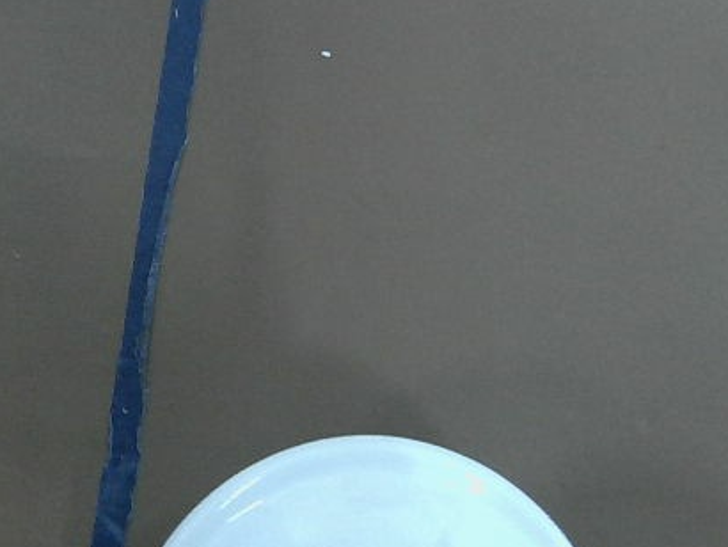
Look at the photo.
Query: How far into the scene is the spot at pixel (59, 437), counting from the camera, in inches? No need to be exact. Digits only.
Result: 9
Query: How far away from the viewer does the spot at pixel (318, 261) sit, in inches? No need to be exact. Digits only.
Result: 9
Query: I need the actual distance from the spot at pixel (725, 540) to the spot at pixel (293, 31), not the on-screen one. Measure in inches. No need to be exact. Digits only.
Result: 7
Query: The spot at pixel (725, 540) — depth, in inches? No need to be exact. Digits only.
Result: 9
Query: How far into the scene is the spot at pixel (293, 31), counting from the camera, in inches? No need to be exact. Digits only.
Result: 9
